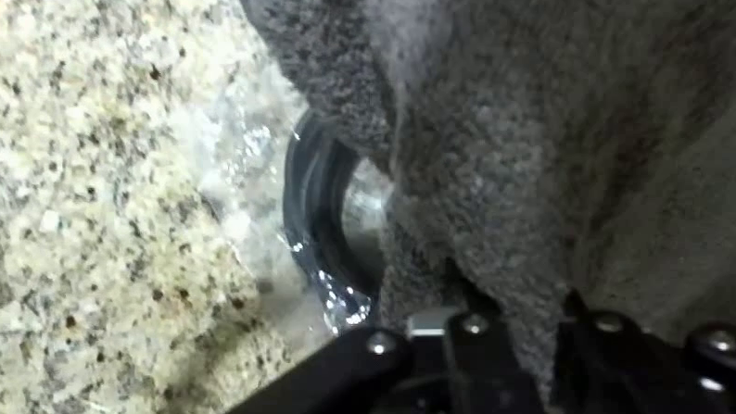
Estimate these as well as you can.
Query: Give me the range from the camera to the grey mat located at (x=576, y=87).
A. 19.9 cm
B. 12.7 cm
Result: B
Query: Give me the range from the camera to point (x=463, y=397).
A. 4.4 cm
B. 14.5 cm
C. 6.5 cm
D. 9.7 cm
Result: D
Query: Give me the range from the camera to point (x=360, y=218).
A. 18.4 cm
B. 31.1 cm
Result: B
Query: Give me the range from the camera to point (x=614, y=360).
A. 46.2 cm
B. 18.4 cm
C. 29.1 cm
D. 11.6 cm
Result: D
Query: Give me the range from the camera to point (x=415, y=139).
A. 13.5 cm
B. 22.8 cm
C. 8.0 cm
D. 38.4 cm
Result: A
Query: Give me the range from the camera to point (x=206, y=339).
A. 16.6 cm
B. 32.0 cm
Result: B
